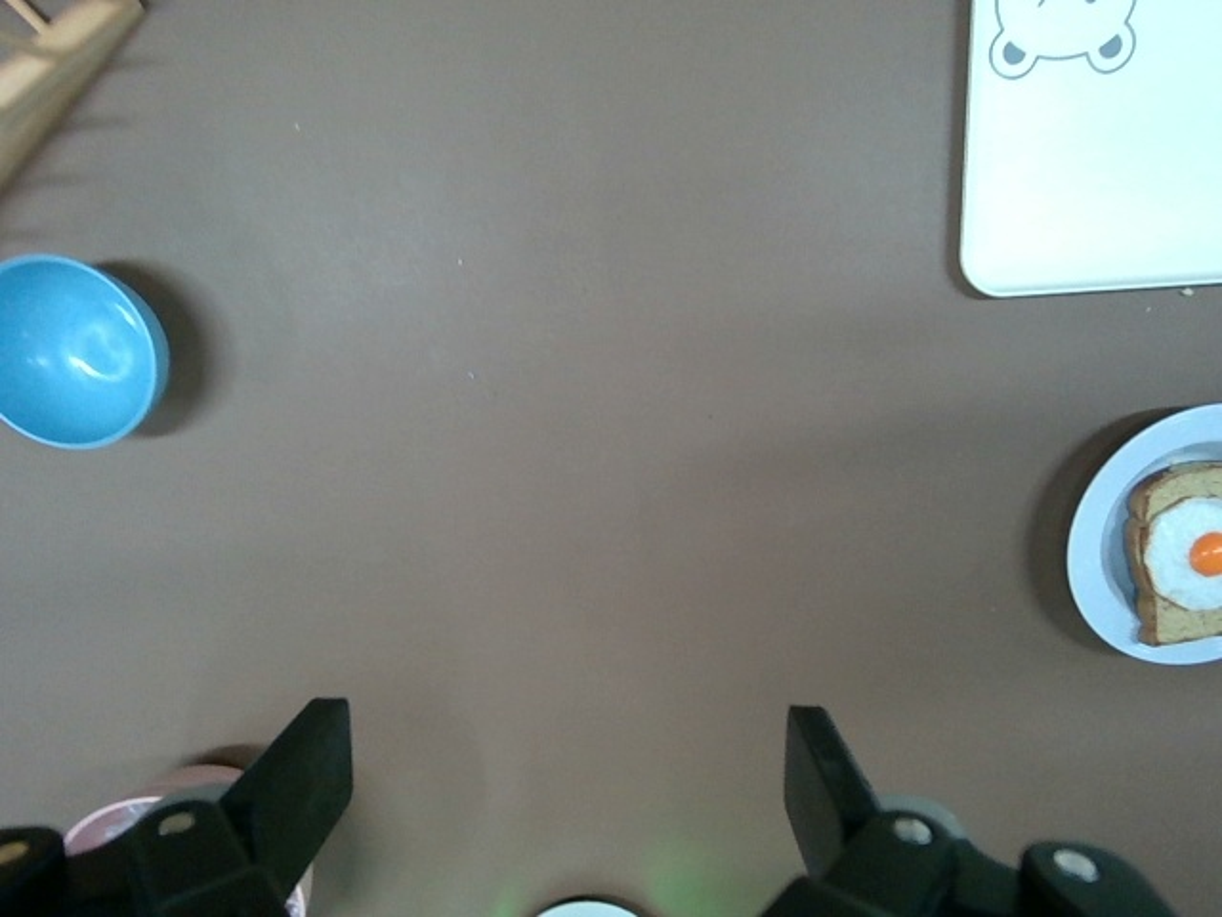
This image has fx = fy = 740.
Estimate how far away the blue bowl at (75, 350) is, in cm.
54.2
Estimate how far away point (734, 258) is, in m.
0.56
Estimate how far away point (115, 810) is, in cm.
61.3
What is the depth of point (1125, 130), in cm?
54.1
